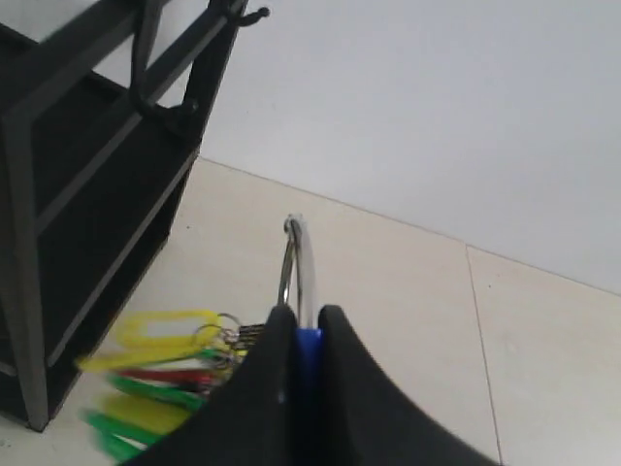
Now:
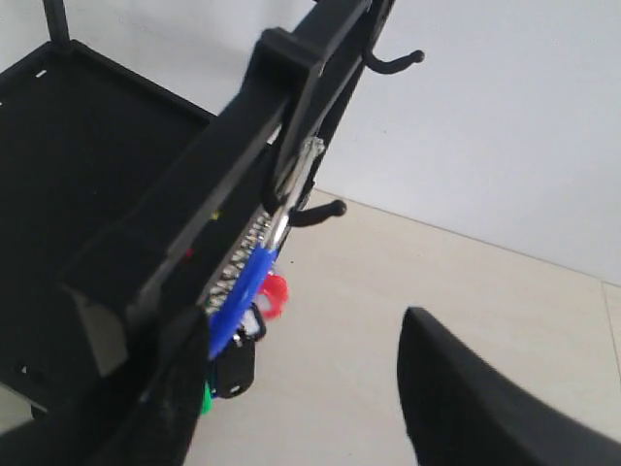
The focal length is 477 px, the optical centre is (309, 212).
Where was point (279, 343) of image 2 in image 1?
[176, 299]
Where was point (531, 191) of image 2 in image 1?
[402, 163]
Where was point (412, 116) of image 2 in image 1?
[297, 91]
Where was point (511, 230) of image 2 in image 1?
[390, 199]
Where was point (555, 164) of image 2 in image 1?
[419, 137]
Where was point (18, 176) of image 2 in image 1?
out of view
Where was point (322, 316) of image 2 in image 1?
[218, 275]
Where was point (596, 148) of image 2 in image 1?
[449, 122]
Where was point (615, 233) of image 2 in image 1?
[472, 200]
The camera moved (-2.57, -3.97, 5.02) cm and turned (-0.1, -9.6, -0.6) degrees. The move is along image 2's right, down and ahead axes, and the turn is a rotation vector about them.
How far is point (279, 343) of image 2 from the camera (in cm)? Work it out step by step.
Match in image 1: (176, 299)
Lens distortion: small
With the camera's turn undone = (176, 299) rotated by (0.1, 9.6, 0.6) degrees = (258, 294)
Parallax in y = 294 - 343 = -49 px
Pixels from centre = 294 - 212 = 82 px
Depth = (focal length * move down - pixels from centre * move ahead) / parallax = (477 * (-3.97) - 82 * 5.02) / (-49) = (-1893.69 - 411.64) / (-49) = -2305.33 / (-49) = 47.0 cm
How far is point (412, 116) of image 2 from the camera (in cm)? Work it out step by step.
Match in image 1: (297, 91)
Lens distortion: small
With the camera's turn undone = (297, 91) rotated by (0.1, 9.6, 0.6) degrees = (379, 89)
Parallax in x = 379 - 412 = -33 px
Pixels from centre = 379 - 309 = 70 px
Depth = (focal length * move right - pixels from centre * move ahead) / parallax = (477 * (-2.57) - 70 * 5.02) / (-33) = (-1225.89 - 351.4) / (-33) = -1577.29 / (-33) = 47.8 cm
